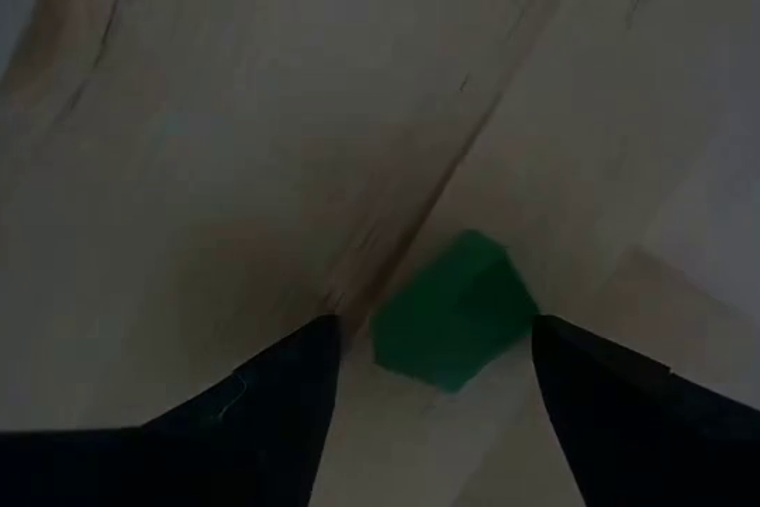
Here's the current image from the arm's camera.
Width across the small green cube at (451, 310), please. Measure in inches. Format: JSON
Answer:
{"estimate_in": 1.4}
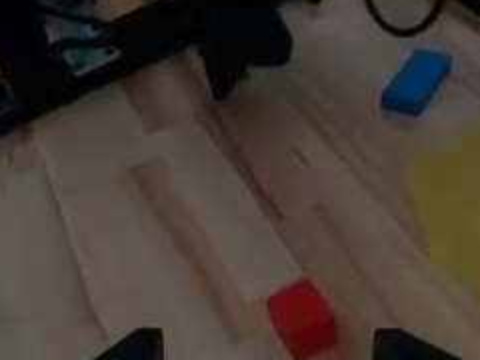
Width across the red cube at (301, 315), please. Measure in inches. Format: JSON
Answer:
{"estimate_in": 1.3}
